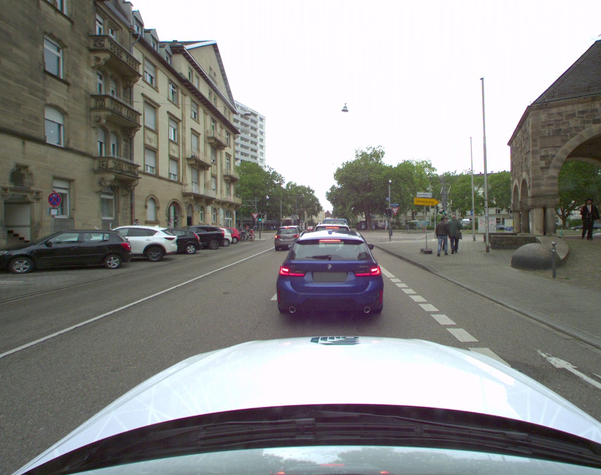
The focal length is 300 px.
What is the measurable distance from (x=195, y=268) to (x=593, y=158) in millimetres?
22623

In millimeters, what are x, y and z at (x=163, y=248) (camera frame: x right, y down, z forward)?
(-6377, 488, 14784)

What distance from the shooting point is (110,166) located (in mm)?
19037

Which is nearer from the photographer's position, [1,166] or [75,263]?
[75,263]

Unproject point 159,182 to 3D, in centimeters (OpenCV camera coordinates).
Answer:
(-1161, -459, 2591)

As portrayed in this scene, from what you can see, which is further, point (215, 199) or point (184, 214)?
point (215, 199)

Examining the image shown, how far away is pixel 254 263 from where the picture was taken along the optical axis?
42.1 feet

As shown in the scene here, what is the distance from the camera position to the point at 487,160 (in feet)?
40.5

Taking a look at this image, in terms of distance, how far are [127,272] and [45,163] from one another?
29.6 ft

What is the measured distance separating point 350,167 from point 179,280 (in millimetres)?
64540

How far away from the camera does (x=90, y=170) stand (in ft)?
61.8

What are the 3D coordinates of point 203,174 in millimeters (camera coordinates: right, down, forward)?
(-10768, -7076, 34461)

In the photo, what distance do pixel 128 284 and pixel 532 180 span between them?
55.2 ft

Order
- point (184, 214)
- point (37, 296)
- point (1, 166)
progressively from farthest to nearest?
point (184, 214), point (1, 166), point (37, 296)

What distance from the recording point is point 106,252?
12.2m

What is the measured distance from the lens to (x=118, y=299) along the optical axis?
280 inches

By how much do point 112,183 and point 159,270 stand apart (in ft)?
38.6

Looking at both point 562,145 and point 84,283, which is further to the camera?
point 562,145

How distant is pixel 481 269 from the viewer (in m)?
8.80

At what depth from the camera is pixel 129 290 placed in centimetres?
809

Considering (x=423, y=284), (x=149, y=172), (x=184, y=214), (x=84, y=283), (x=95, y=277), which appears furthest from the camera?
(x=184, y=214)

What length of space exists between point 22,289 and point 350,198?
62.9m

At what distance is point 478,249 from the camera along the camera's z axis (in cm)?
1393
